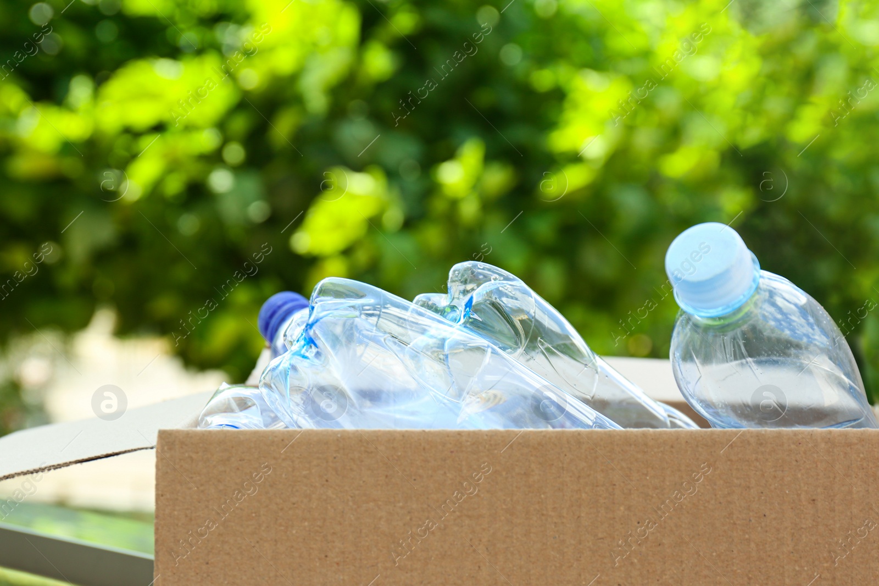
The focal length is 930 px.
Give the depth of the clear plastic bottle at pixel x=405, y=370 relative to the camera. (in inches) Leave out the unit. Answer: 12.4
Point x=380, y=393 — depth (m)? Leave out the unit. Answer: 0.307
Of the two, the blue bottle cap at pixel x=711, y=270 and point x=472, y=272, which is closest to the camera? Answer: blue bottle cap at pixel x=711, y=270
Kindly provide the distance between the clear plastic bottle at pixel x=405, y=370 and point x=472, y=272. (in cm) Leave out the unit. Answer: 7.5
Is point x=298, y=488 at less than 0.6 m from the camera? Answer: yes
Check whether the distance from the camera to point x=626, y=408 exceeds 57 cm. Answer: no
